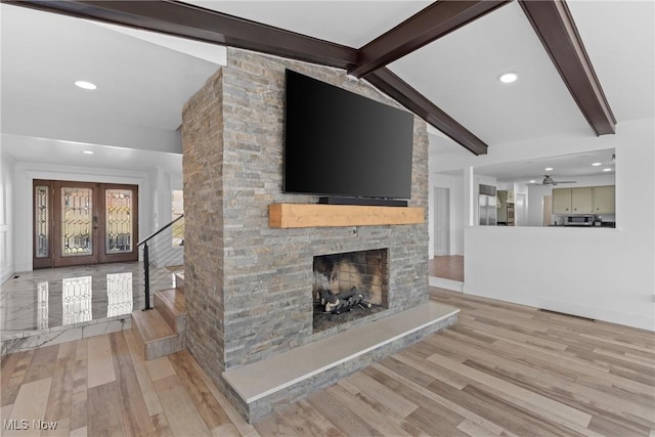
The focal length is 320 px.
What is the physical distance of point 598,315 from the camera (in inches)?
155

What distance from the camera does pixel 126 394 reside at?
2.33m

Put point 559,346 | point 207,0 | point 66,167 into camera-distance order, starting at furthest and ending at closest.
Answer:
point 66,167, point 559,346, point 207,0

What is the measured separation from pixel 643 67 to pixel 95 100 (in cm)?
505

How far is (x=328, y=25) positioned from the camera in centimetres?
244

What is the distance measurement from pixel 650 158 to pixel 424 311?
3112 millimetres

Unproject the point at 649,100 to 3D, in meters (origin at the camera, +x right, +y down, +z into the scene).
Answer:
(3.36, -1.23, 3.31)

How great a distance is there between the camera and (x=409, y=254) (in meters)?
3.97

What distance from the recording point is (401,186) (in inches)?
147

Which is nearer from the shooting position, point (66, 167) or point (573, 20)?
point (573, 20)

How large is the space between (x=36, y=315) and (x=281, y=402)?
3294 millimetres

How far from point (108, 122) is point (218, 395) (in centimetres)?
327

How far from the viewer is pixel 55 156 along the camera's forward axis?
5586 millimetres

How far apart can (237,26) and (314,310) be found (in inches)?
108

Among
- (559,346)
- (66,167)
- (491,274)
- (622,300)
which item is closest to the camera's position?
(559,346)

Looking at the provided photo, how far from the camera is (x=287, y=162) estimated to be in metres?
2.64

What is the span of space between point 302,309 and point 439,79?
269 cm

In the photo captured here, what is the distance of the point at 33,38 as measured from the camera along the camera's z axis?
2.09 meters

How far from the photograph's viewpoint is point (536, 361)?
112 inches

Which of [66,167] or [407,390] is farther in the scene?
[66,167]

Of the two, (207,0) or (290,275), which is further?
(290,275)

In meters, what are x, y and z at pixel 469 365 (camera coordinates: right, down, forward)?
(1.24, 1.29, 2.77)

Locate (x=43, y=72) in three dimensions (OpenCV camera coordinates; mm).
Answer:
(-2250, -1159, 2512)
